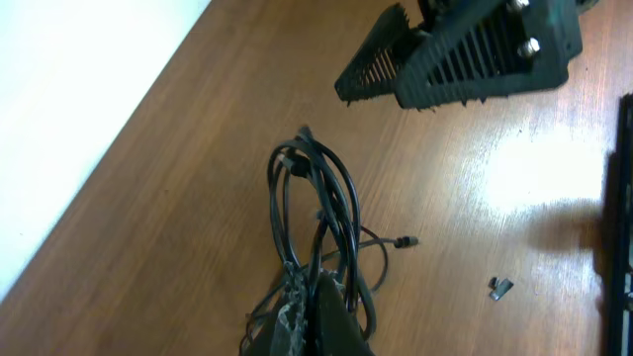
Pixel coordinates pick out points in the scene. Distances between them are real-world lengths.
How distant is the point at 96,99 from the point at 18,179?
0.141m

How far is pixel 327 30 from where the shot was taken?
0.579 m

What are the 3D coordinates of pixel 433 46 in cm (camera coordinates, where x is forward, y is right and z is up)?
(14.7, 5.4, 6.1)

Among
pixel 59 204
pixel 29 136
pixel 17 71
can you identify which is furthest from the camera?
pixel 59 204

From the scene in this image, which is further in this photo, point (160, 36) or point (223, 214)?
point (160, 36)

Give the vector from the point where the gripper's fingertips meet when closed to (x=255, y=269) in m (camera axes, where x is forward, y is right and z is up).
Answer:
(0.338, -0.082, -0.089)

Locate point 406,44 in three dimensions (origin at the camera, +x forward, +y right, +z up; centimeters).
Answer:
(22.9, 6.4, 9.6)

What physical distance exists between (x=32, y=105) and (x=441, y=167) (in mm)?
540

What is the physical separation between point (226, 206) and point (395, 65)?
0.325m

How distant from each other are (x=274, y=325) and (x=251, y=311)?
0.386 meters

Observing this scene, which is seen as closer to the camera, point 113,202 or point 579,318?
point 579,318

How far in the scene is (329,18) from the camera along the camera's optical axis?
0.589 m

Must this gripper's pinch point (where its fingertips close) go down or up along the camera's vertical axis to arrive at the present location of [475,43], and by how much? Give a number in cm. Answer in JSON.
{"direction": "up", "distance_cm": 9.7}

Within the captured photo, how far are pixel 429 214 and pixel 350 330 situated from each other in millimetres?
423

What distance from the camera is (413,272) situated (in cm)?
43.0

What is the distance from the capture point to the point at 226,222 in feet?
1.501

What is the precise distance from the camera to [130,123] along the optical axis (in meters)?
0.517

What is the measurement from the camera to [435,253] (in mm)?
438

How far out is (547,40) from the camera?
14.3 centimetres

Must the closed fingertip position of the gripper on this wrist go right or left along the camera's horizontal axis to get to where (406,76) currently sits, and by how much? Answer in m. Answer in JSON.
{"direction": "right", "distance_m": 0.043}

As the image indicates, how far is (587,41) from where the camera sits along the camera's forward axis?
56.3cm

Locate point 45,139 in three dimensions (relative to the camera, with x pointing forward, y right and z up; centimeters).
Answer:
(40.5, -34.6, 4.9)

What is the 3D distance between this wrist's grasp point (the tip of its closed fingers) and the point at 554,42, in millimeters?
151

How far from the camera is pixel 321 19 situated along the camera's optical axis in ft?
1.931

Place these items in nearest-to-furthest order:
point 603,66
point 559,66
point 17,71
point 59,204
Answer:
point 559,66 → point 17,71 → point 59,204 → point 603,66

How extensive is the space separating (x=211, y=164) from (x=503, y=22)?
1.397ft
